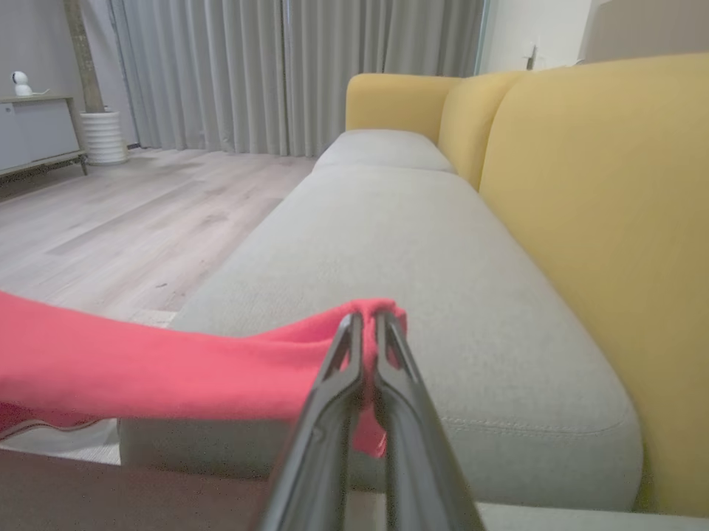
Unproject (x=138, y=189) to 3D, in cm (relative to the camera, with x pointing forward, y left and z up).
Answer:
(221.0, 128.0, 44.6)

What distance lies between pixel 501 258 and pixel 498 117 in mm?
701

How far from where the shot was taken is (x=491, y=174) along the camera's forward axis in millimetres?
1120

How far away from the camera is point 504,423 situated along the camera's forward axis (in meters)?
0.324

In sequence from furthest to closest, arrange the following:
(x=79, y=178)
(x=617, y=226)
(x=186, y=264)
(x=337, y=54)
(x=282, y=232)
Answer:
(x=337, y=54) > (x=79, y=178) > (x=186, y=264) > (x=282, y=232) > (x=617, y=226)

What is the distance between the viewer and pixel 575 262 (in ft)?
1.834

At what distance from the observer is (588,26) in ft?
4.019

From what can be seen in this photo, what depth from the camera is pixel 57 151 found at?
227.1 centimetres

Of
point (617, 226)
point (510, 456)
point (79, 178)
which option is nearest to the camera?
point (510, 456)

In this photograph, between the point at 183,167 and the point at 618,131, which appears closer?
the point at 618,131

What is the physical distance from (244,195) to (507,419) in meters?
2.087

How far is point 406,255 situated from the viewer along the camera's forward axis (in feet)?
1.890

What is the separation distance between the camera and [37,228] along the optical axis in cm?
162.1

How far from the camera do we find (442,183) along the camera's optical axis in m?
1.081

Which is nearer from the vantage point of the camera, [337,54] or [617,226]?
[617,226]

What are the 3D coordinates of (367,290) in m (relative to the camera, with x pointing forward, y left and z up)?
(0.468, -0.017, -0.033)

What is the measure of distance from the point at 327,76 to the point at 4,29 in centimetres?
209.5

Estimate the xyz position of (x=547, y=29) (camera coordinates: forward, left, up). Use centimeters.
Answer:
(158.2, -82.8, 101.2)

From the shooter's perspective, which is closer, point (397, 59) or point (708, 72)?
point (708, 72)

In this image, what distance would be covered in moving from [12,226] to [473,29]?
3.243m

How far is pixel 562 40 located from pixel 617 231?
1346 mm

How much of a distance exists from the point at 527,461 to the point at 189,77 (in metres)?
3.795

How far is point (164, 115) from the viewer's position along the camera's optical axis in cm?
341.2
